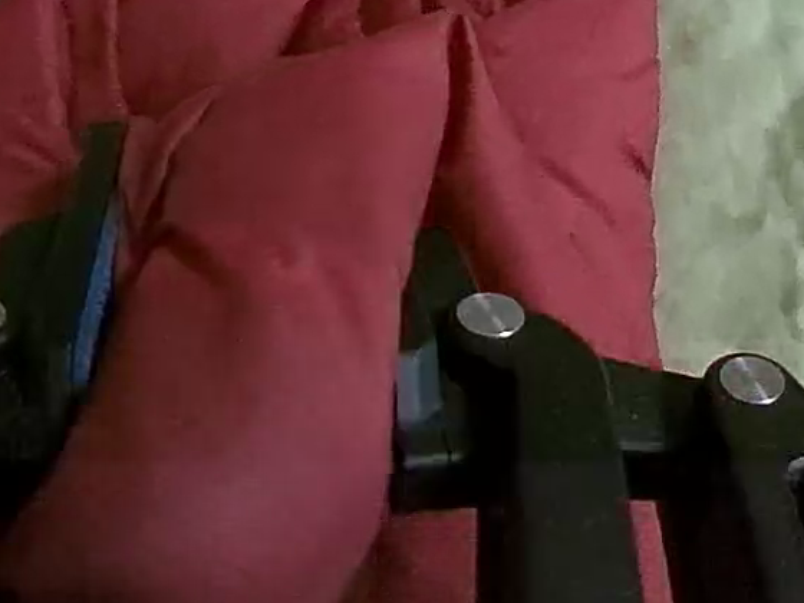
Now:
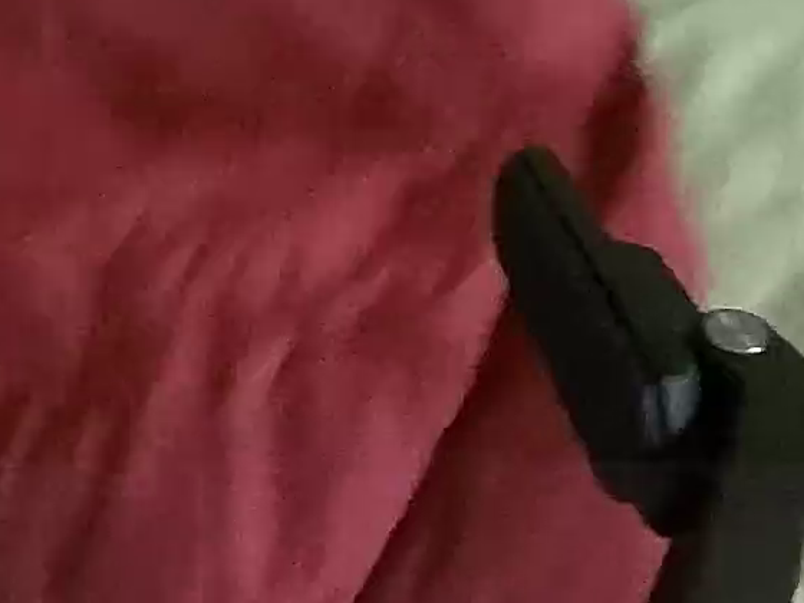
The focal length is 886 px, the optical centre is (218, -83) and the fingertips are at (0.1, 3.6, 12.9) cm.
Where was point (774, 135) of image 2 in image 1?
out of view
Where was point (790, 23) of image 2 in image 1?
out of view
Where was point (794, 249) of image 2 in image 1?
[790, 74]
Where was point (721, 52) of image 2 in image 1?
out of view
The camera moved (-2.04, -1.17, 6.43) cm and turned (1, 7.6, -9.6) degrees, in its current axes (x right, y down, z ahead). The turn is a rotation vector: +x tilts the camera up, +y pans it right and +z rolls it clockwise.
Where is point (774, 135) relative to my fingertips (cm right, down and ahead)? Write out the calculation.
Match in image 1: out of view, so can't triangulate
Estimated depth ≈ 23.2 cm
Right of the camera ≈ 17.4 cm
Down from the camera ≈ 6.8 cm
From the fingertips = (right, down, depth) - fingertips = (17.4, 6.8, 23.2) - (0.1, 3.6, 12.9) = (17.3, 3.2, 10.3) cm
Between the fingers? no
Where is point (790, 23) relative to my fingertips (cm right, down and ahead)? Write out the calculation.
Match in image 1: out of view, so can't triangulate
Estimated depth ≈ 25.7 cm
Right of the camera ≈ 19.6 cm
Down from the camera ≈ 3.6 cm
From the fingertips = (right, down, depth) - fingertips = (19.6, 3.6, 25.7) - (0.1, 3.6, 12.9) = (19.5, 0.0, 12.8) cm
Between the fingers? no
